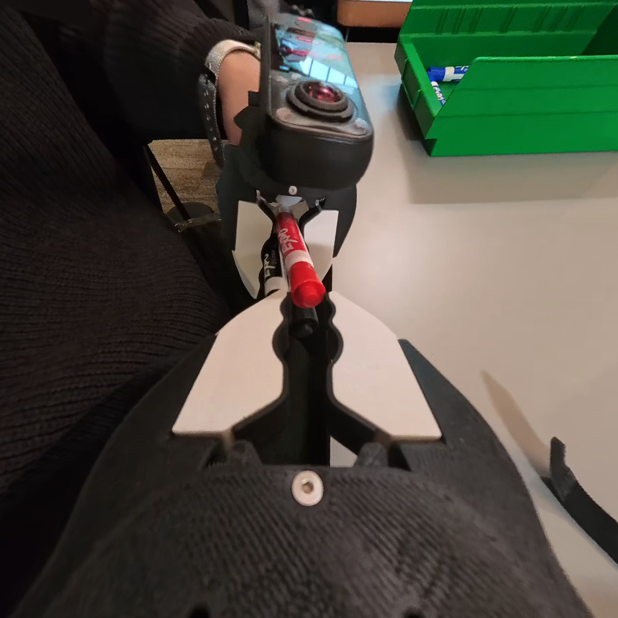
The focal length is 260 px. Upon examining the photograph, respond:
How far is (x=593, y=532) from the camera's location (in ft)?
0.552

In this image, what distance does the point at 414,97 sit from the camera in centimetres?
32.7

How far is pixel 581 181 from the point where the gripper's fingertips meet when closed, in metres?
0.400

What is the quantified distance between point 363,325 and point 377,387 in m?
0.031

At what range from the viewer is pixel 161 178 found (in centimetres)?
97.8

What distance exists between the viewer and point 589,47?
14.97 inches

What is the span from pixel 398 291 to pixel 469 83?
0.216m

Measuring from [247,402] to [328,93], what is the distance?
0.110 metres

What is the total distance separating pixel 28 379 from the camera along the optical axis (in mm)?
132

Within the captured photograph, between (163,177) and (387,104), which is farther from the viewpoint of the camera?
(163,177)

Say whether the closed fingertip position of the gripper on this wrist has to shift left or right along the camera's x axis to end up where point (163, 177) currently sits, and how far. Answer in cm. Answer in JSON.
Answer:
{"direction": "left", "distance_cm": 54.6}

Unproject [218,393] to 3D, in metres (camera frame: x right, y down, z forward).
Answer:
(-0.026, 0.024, 0.074)

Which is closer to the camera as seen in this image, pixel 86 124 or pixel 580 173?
pixel 86 124

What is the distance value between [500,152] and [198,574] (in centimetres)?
45.7

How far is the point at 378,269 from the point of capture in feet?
0.856

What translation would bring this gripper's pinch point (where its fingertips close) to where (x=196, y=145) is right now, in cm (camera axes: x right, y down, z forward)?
(-63.2, -91.3, 131.5)

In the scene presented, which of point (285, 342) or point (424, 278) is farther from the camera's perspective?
point (424, 278)

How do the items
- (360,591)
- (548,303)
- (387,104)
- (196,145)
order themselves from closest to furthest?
(360,591) < (548,303) < (387,104) < (196,145)

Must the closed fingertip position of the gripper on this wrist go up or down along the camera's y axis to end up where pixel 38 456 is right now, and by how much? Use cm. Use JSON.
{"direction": "down", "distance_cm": 8.0}

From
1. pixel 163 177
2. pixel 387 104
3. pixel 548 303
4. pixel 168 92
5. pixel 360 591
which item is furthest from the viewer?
pixel 163 177

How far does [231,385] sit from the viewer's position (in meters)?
0.077

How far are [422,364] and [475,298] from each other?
0.204 meters

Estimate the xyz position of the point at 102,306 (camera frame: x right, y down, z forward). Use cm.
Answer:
(-13.6, -0.1, 17.1)

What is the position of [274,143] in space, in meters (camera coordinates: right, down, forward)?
(-0.012, -0.059, 0.092)

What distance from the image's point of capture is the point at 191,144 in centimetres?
145.9

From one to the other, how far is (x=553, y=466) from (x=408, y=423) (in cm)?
17.7

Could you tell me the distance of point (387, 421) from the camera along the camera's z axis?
6.8cm
